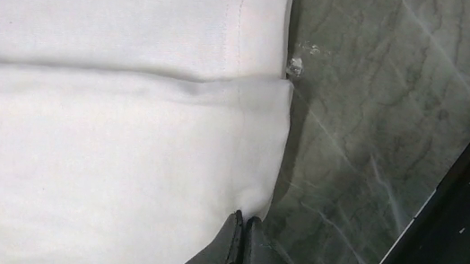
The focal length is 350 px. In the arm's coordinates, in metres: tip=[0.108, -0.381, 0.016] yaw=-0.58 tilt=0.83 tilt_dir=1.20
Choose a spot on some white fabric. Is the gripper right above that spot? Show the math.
White fabric: pixel (112, 173)
Spot straight below the gripper: (250, 222)
Gap right in the picture ≈ -0.069 m
Gap up in the picture ≈ 0.020 m
Picture right, in the arm's axes = (cos(yaw), sin(yaw)) = (cos(-0.58), sin(-0.58)) = (0.836, -0.548)
Picture up, in the arm's axes = (-sin(yaw), cos(yaw)) = (0.548, 0.836)
Move = gap right · picture right + gap up · picture up = -0.069 · (0.836, -0.548) + 0.020 · (0.548, 0.836) = (-0.047, 0.055) m
New position = tip + move = (0.108, -0.381) + (-0.047, 0.055) = (0.061, -0.326) m
Length of the move = √((-0.047)² + 0.055²) = 0.072 m
Lined up (within 0.02 m)? 0.072 ≥ 0.02, so no
